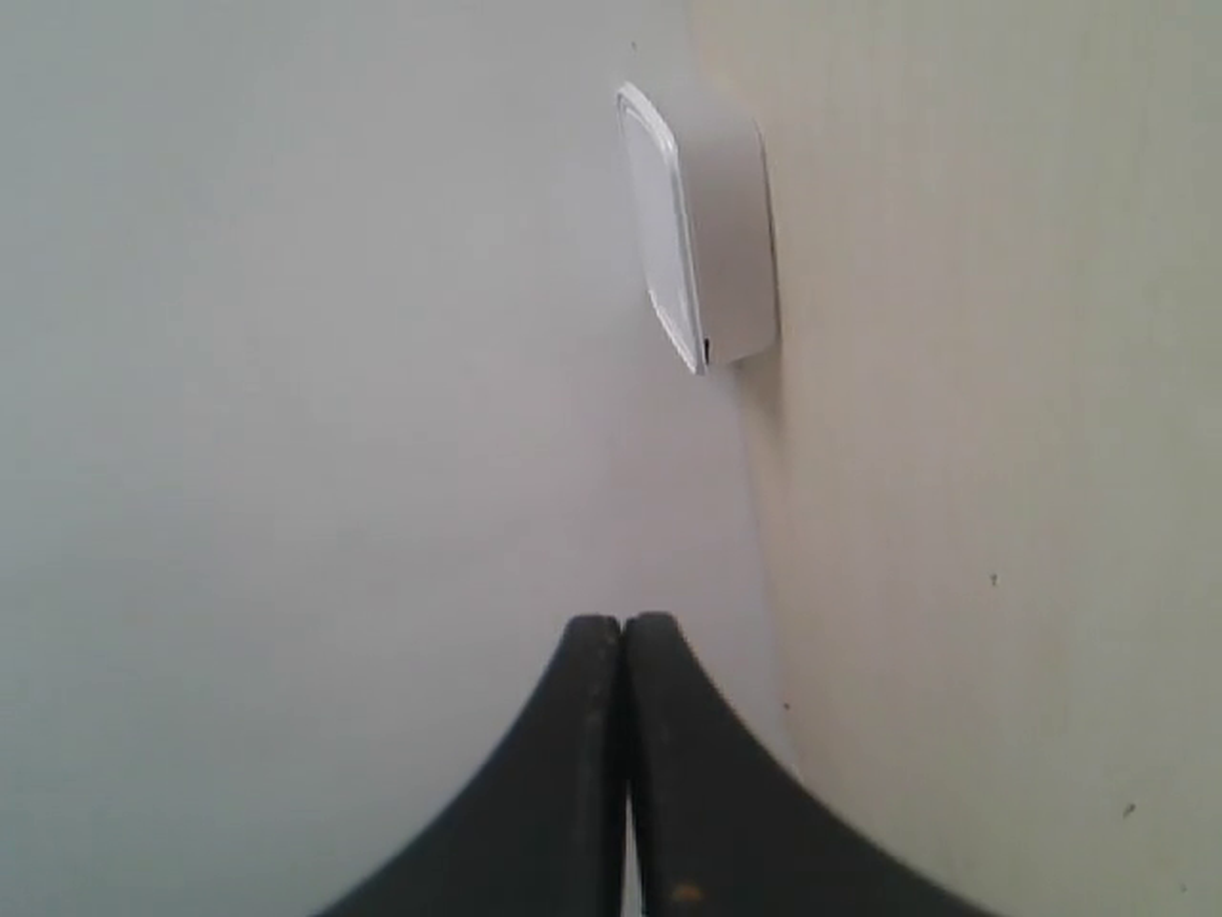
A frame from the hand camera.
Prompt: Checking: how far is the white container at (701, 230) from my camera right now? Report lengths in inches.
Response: Depth: 23.6 inches.

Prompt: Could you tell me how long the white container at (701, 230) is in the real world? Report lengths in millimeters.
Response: close to 185 millimeters

